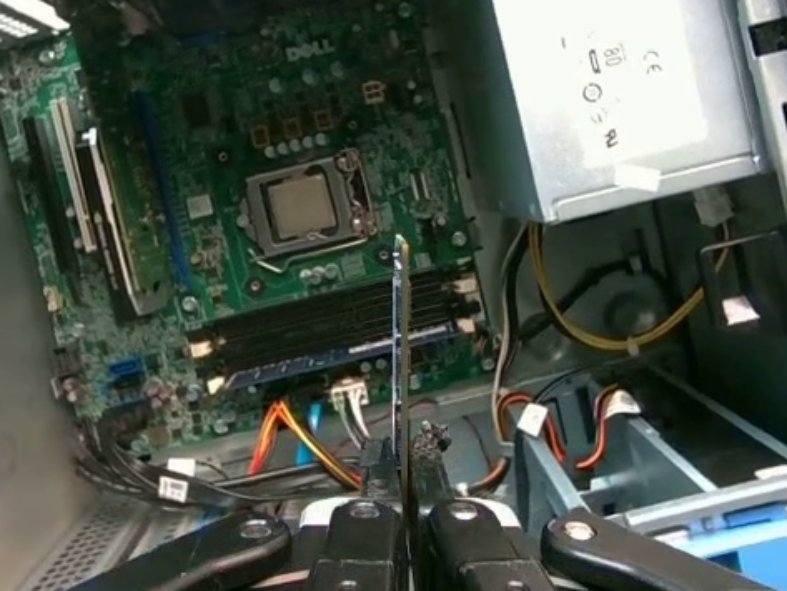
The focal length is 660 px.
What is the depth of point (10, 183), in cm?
37.3
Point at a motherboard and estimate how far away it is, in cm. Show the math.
Position in the image: (222, 187)
Edges: (33, 244), (452, 151)
Size in the image = sqrt((452 - 33)^2 + (244 - 151)^2) = 429 px
Real size: about 24.4 cm
Depth = focal length * real size / size in the image = 660 * 24.4 / 429 = 37.5 cm
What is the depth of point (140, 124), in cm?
35.5
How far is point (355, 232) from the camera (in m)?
0.369
